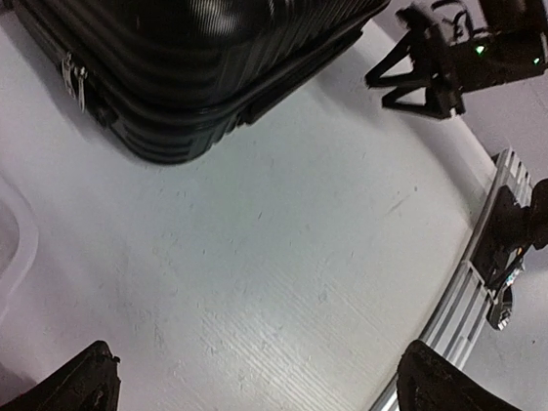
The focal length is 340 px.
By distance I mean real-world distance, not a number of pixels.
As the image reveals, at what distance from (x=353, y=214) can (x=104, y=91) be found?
0.976 ft

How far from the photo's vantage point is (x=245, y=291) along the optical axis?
0.32 m

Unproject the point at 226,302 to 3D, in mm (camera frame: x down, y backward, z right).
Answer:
(94, -314, -46)

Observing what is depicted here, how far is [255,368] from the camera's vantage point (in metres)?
0.30

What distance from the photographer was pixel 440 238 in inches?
17.14

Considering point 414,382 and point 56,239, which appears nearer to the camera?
point 414,382

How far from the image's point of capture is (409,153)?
0.46m

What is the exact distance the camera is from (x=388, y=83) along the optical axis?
323mm

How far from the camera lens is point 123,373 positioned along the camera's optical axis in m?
0.26

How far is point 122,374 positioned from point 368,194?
342 mm

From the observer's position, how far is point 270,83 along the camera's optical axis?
24.8 centimetres

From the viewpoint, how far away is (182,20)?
0.480 ft

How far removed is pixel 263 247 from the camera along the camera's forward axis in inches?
13.49

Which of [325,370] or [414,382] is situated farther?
[325,370]

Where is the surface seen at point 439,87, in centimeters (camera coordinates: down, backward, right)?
(-12.3, -31.0, 17.6)

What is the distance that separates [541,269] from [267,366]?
58.2 cm

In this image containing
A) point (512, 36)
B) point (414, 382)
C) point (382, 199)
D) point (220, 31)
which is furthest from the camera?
point (382, 199)

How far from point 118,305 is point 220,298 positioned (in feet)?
0.32

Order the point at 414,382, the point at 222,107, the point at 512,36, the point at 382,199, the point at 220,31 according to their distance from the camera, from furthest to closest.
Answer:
the point at 382,199
the point at 512,36
the point at 222,107
the point at 220,31
the point at 414,382

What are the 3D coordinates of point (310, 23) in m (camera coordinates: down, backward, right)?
(-0.128, -0.212, 0.027)

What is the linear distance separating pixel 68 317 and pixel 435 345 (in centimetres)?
42.1

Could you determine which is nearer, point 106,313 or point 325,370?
point 106,313

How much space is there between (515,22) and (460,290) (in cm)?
34.7
